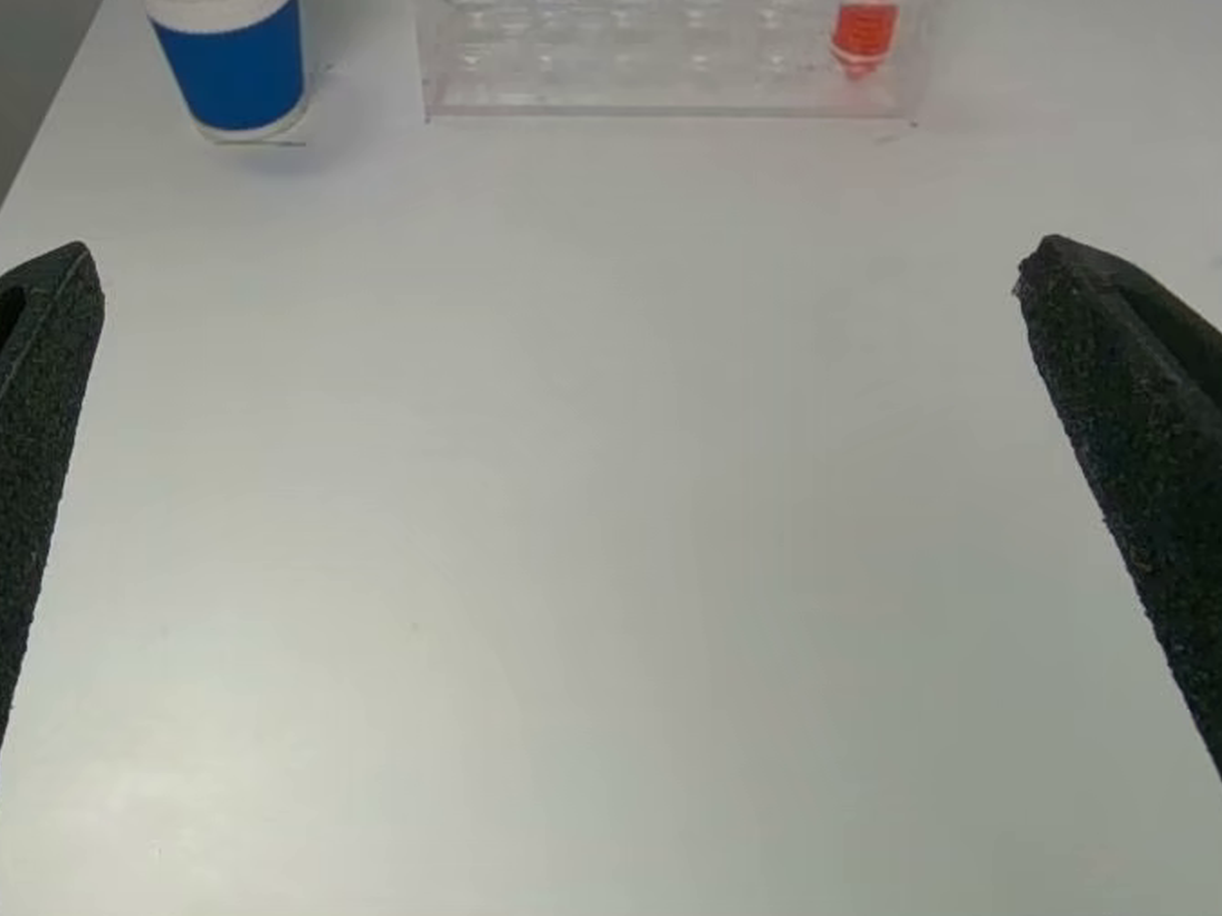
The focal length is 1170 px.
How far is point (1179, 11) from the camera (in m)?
0.61
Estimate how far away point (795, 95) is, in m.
0.57
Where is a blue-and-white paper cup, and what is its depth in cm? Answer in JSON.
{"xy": [223, 20], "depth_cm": 52.5}
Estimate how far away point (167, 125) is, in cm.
59.9
